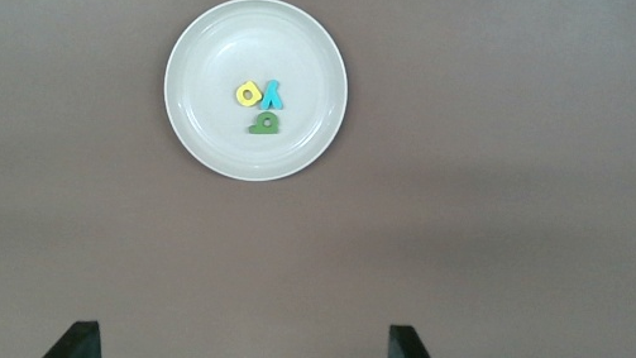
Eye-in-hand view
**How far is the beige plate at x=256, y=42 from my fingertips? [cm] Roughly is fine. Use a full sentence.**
The separation between the fingertips and the beige plate at x=256, y=42 measures 42 centimeters.

